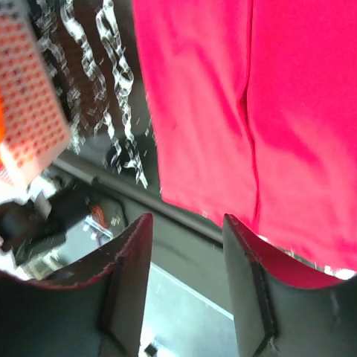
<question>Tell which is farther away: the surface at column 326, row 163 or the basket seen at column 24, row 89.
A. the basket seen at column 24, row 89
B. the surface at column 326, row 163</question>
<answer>A. the basket seen at column 24, row 89</answer>
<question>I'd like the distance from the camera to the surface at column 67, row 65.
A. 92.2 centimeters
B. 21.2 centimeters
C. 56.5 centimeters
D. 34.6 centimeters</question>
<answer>D. 34.6 centimeters</answer>
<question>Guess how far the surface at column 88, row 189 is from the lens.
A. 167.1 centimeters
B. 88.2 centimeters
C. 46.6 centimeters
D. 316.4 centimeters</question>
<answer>C. 46.6 centimeters</answer>
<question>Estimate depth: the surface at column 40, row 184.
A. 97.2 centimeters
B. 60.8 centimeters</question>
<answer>B. 60.8 centimeters</answer>
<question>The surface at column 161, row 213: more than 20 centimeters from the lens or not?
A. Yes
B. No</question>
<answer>A. Yes</answer>
